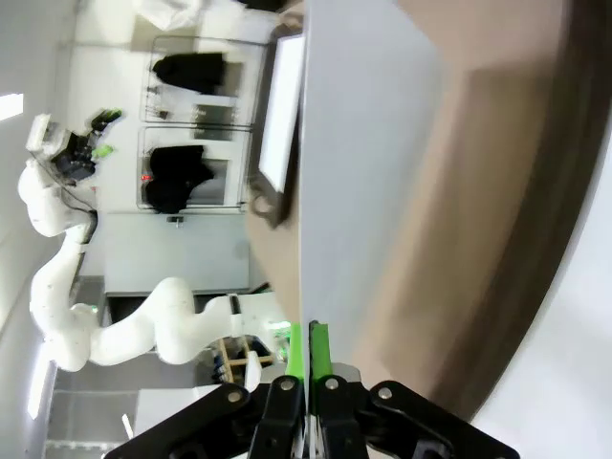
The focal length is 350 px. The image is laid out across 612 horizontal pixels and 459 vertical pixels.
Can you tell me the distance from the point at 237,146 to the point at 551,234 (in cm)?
452.1

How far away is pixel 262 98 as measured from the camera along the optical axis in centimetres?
74.2

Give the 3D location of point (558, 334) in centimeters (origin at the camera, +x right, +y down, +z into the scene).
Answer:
(15.0, 5.6, 16.2)

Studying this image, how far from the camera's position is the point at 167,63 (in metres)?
3.423

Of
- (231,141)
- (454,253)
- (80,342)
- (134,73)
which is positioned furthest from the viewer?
(231,141)

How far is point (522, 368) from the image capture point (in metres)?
0.184

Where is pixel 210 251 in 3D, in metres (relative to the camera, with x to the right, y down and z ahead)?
(-1.397, 0.167, 4.858)

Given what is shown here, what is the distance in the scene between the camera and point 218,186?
14.876 feet

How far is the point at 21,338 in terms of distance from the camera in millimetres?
2286

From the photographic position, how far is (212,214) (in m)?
4.666

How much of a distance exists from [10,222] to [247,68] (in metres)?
3.205

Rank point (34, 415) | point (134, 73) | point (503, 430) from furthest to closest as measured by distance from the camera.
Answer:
point (134, 73) → point (34, 415) → point (503, 430)

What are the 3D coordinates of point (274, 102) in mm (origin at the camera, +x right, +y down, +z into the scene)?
(-69, -290, 693)

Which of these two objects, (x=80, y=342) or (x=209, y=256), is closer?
(x=80, y=342)

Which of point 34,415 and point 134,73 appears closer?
point 34,415

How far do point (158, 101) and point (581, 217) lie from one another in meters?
4.488

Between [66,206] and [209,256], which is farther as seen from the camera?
[209,256]

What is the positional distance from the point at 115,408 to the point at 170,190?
8.902ft

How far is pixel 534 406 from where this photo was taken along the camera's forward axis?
170 millimetres

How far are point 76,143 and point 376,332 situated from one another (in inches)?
24.75

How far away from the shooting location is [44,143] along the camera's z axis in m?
0.499

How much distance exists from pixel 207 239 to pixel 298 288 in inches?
174.21

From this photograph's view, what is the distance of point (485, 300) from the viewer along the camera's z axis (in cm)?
19.6
